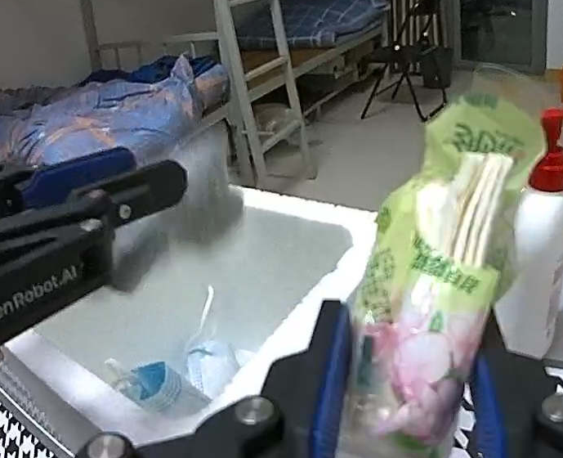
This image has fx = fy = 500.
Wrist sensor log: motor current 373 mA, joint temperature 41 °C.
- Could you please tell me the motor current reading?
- The motor current reading is 373 mA.
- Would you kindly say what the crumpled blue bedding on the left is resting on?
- The lower bunk bed
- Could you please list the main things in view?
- Robot grippers, white box, face masks, green-and-pink packet, red-topped bottle, bunk beds, tripod
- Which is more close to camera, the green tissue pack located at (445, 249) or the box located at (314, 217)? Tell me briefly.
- The green tissue pack.
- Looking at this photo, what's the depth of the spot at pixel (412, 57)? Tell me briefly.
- Maybe 112.1 in.
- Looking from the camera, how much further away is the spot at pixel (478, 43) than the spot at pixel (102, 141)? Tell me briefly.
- Around 83.2 in deeper.
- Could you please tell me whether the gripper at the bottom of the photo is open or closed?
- Closed around an item
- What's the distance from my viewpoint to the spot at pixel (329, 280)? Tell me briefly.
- That's 9.0 in.
